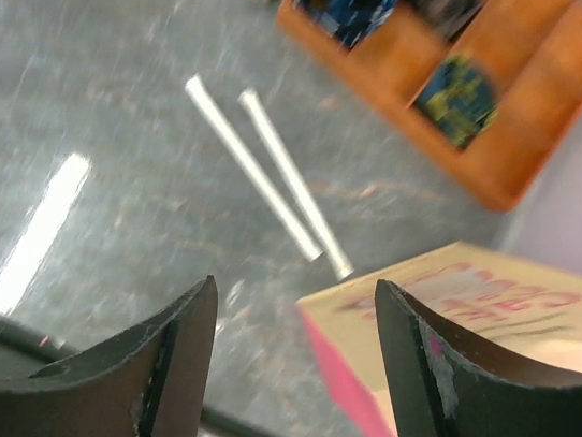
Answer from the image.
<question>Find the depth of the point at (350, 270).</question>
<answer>489 millimetres</answer>
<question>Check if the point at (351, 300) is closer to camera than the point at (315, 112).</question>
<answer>yes</answer>
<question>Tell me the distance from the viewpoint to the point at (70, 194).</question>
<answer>441 millimetres</answer>
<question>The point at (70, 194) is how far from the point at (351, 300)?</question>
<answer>310 millimetres</answer>
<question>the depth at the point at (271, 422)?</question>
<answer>468 millimetres</answer>
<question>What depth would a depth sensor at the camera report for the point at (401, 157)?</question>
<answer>505 millimetres</answer>
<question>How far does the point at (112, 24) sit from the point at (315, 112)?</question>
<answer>236 millimetres</answer>
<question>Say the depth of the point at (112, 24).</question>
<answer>454 millimetres</answer>
